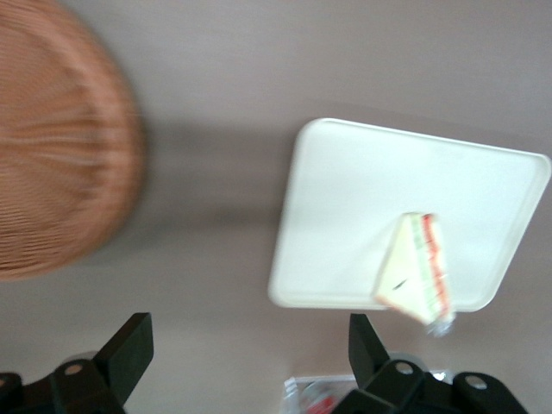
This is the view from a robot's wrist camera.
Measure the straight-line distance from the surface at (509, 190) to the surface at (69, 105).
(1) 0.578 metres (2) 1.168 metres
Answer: (1)
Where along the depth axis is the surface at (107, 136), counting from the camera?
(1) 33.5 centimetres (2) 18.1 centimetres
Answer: (1)
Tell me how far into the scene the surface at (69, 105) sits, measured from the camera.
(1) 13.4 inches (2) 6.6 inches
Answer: (1)
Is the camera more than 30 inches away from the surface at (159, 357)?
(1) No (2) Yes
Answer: (1)
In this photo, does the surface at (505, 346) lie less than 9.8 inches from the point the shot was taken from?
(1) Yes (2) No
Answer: (2)
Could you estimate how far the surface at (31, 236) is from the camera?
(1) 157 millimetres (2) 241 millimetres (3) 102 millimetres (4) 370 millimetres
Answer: (4)
